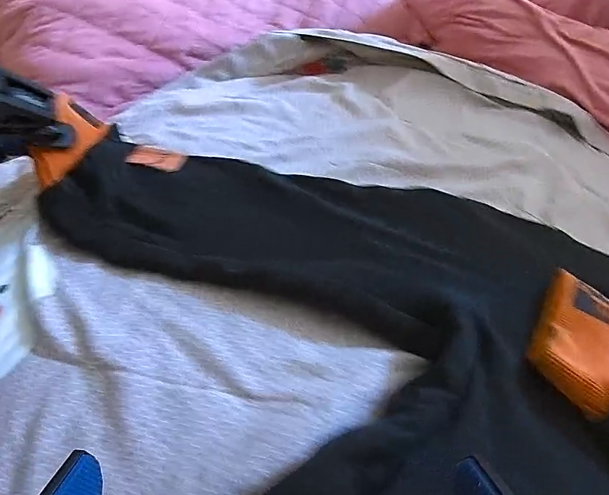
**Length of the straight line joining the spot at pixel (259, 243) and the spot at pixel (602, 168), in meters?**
0.411 meters.

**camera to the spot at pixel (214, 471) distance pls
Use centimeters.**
15.4 centimeters.

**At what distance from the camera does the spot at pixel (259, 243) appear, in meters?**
0.261 meters.

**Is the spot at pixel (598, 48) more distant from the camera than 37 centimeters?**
Yep.

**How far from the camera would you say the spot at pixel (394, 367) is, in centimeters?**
20.3 centimeters.

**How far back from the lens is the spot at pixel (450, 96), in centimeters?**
48.4 centimeters.

